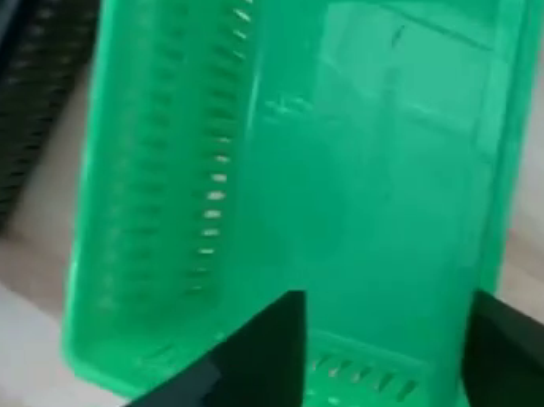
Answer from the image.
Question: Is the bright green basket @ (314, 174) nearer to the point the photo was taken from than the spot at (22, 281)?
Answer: yes

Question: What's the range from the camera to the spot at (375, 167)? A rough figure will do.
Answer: It's roughly 18 centimeters from the lens.

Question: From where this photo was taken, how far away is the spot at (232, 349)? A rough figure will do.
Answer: Depth: 8 centimeters.

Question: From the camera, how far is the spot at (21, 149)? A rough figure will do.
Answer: The depth is 24 centimeters.

